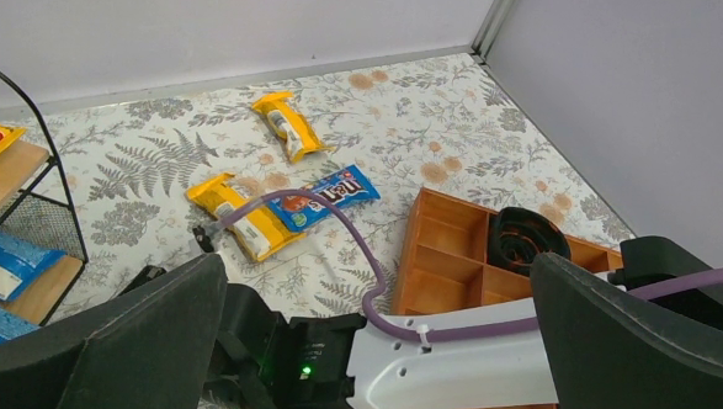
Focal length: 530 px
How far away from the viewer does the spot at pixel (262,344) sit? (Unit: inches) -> 13.9 inches.
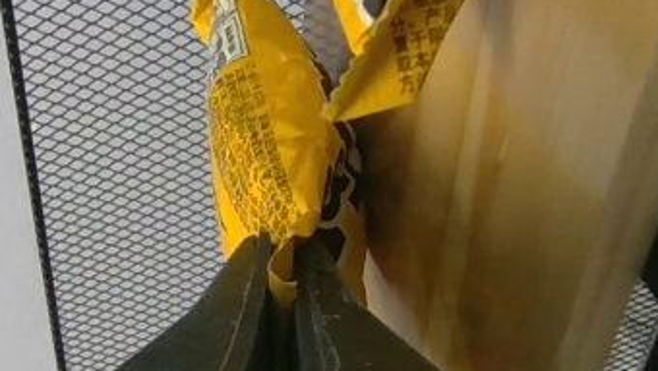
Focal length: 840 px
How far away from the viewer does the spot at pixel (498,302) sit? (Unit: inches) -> 4.6 inches.
